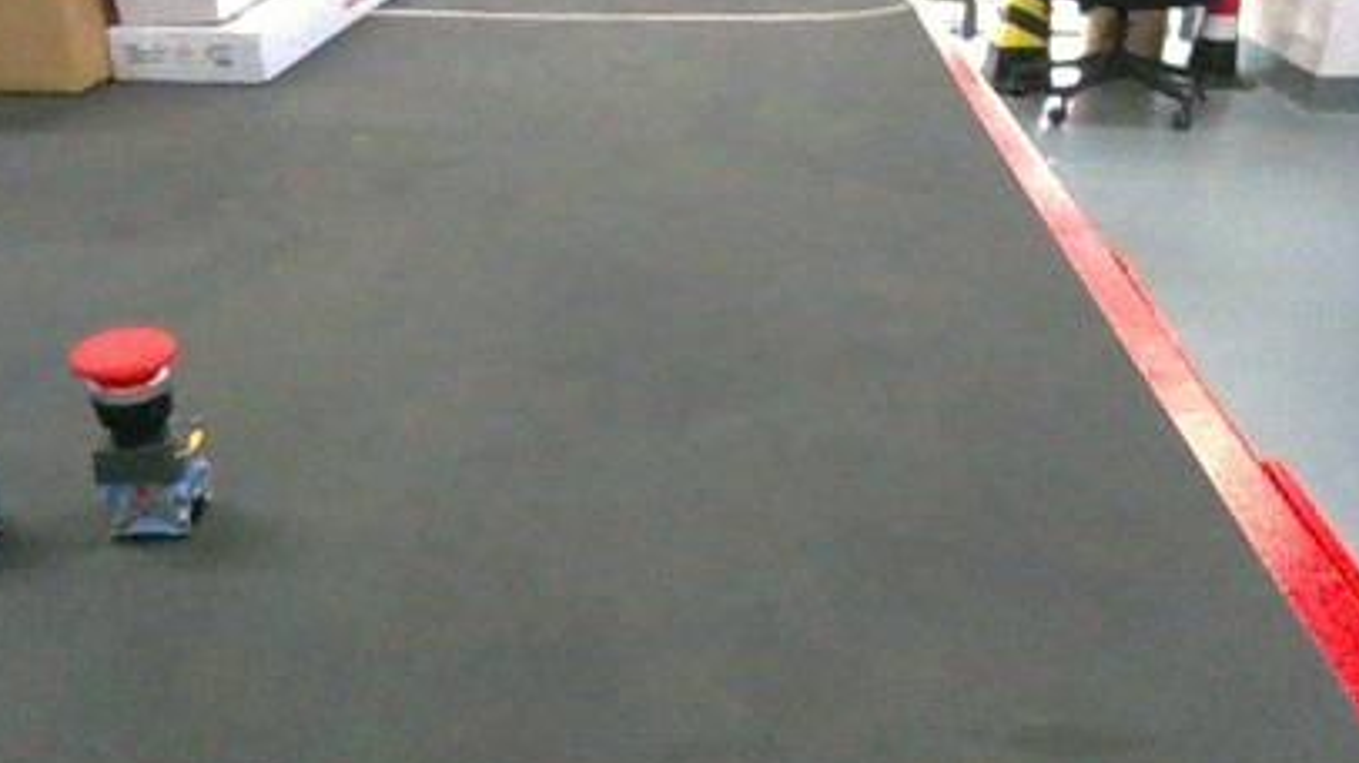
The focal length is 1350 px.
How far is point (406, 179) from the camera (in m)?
0.947
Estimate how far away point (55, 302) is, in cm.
74.5
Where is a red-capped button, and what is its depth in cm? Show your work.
Position in the image: (125, 356)
Endpoints: (71, 358), (172, 358)
Span in the image = 172 - 71 = 101 px
Real span ≈ 3.7 cm
Distance from the camera = focal length · real span / span in the image = 1350 · 3.7 / 101 = 49.5 cm
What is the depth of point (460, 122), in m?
1.064
